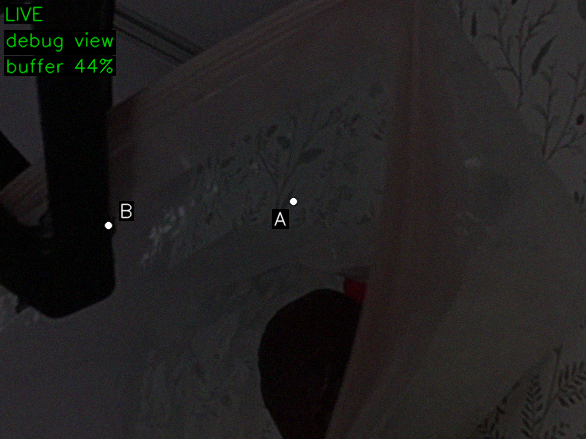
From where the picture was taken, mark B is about 9.3 centimetres away.
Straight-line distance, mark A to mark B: 45.9 centimetres.
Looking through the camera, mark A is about 55.1 centimetres away.
